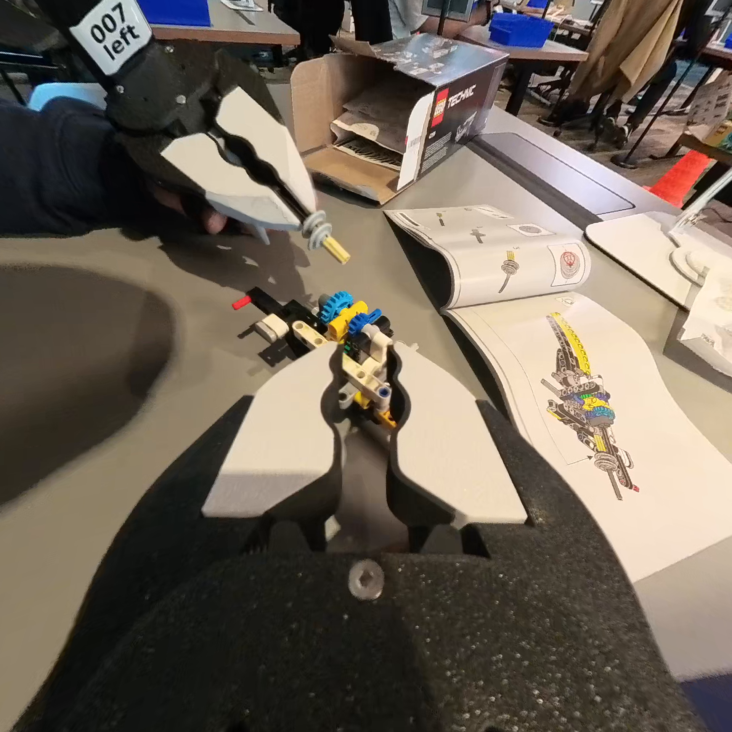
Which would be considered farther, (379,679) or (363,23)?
(363,23)

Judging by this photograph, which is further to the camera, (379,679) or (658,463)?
(658,463)

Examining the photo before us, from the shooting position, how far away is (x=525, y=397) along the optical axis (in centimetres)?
19.6

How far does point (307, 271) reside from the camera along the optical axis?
26.7 centimetres

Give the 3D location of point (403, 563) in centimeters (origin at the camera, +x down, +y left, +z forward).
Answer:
(3.3, -0.6, 5.2)

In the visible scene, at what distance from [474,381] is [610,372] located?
9.4 centimetres

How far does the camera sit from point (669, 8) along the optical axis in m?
2.21

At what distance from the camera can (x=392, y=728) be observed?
0.121 feet

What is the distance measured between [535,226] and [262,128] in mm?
244

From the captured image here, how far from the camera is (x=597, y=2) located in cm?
369.4

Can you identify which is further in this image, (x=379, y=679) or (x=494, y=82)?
(x=494, y=82)

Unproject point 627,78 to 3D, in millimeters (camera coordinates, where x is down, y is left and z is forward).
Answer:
(-2451, -2226, 2616)

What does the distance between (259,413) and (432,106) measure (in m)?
0.39

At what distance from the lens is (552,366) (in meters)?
0.21

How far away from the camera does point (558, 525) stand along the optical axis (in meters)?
0.06

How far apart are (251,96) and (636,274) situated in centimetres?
37.2

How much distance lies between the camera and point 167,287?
23.8cm

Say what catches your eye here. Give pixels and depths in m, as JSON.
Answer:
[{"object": "lego assembly", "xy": [356, 336], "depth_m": 0.160}, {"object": "grey-disc axle", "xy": [323, 237], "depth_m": 0.174}]
